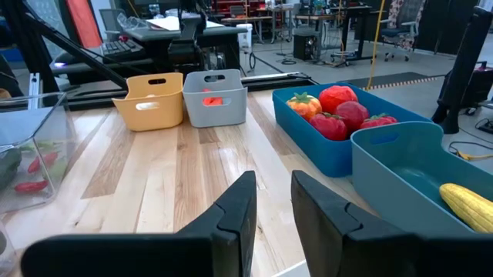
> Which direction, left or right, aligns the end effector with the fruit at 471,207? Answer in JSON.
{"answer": "right"}
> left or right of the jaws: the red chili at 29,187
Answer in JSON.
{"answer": "left"}
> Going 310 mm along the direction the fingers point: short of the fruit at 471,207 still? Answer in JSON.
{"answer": false}
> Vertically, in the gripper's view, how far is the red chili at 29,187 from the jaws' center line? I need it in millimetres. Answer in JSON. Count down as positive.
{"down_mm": 122}
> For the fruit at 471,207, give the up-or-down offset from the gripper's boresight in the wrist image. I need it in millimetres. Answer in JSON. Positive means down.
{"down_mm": 107}
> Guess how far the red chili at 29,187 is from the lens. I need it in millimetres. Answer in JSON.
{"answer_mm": 338}
